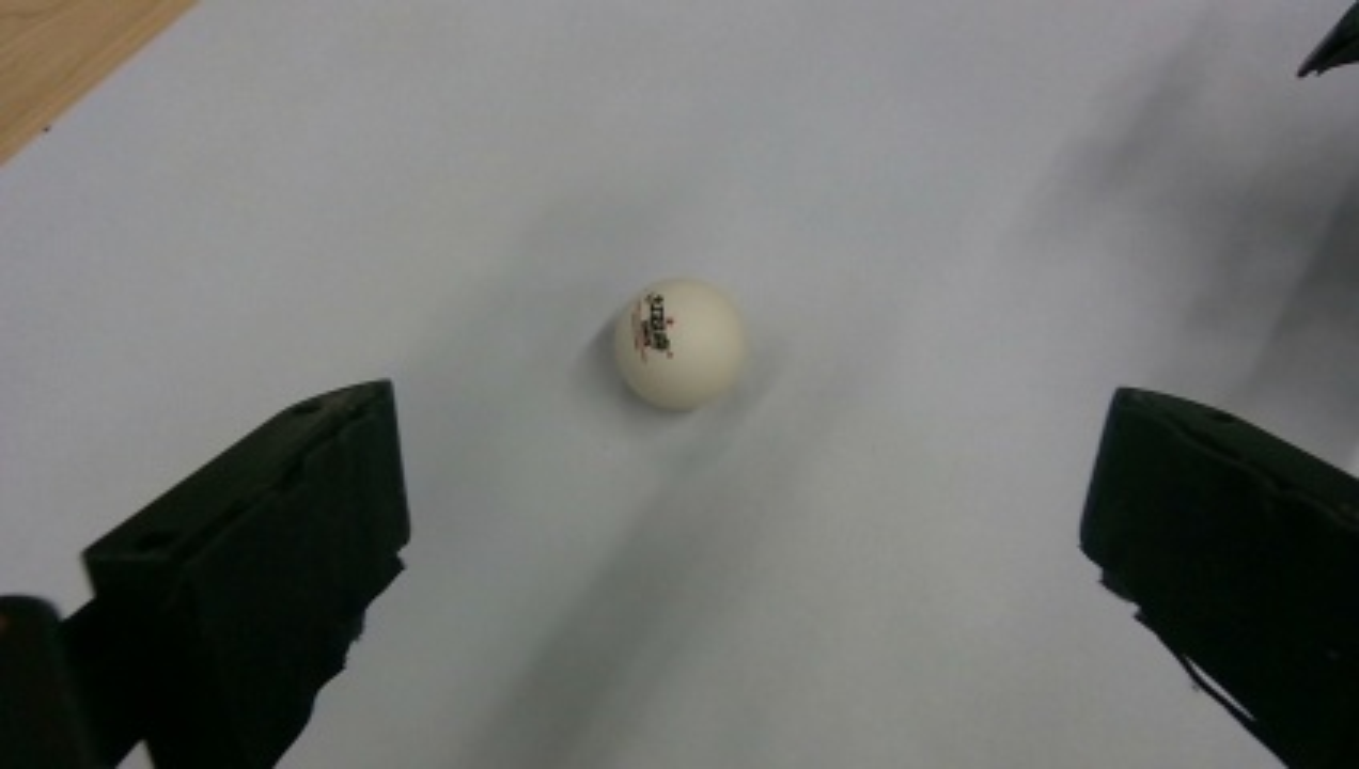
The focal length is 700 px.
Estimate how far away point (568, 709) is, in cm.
20.2
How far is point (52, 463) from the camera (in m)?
0.22
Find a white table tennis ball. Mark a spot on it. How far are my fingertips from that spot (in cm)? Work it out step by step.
Where the fingertips would meet: at (738, 431), depth ≈ 11.4 cm
White table tennis ball: at (681, 328), depth ≈ 19.7 cm
Forward = object depth − fingertip depth = 19.7 − 11.4 = 8.3 cm
Right of the fingertips ≈ -0.9 cm
Down from the fingertips ≈ -2.4 cm
Straight-line distance = √(forward² + right² + down²) = √(8.3² + (-0.9)² + (-2.4)²) = 8.7 cm
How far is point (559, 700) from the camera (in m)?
0.20
